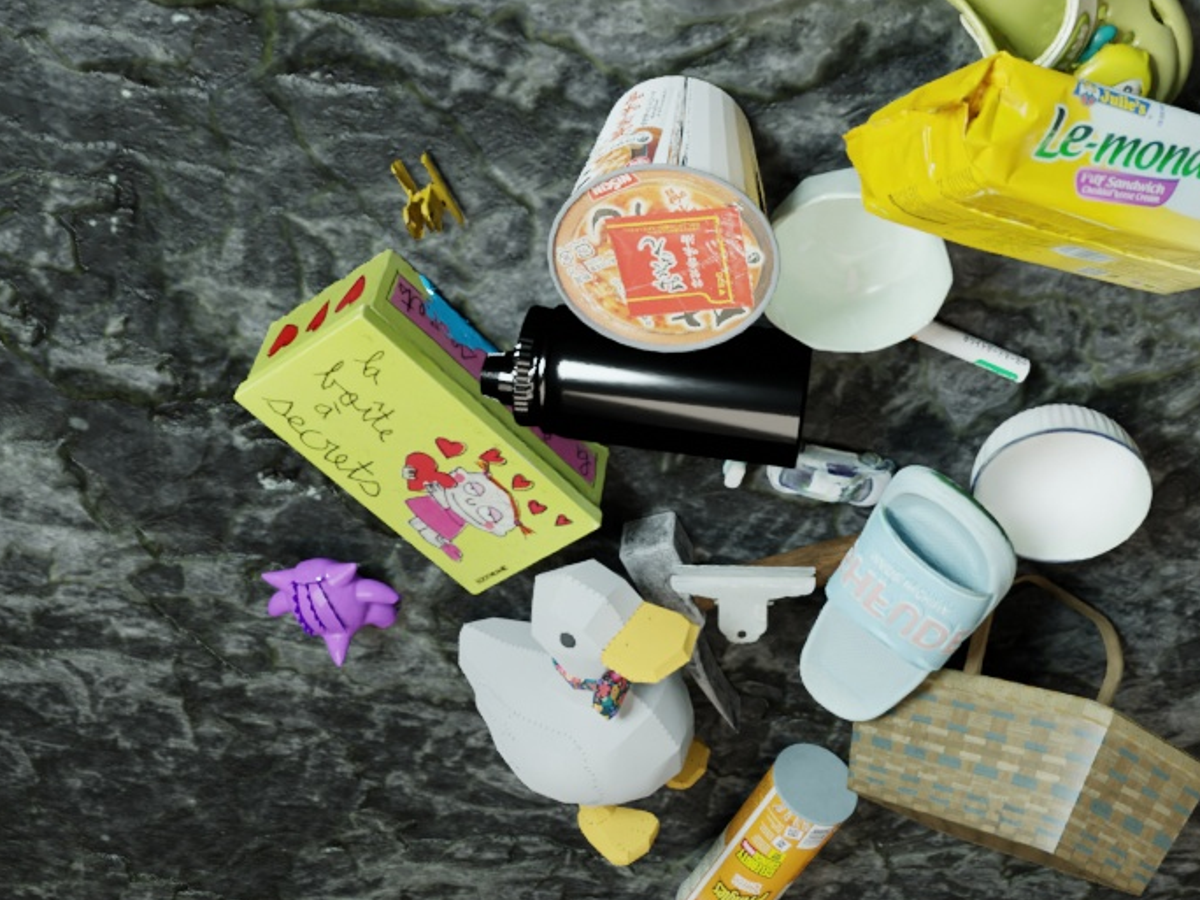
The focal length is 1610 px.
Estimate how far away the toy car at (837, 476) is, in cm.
110.9
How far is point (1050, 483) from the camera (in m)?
1.041
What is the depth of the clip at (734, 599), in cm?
113.6
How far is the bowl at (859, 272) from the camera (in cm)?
95.9
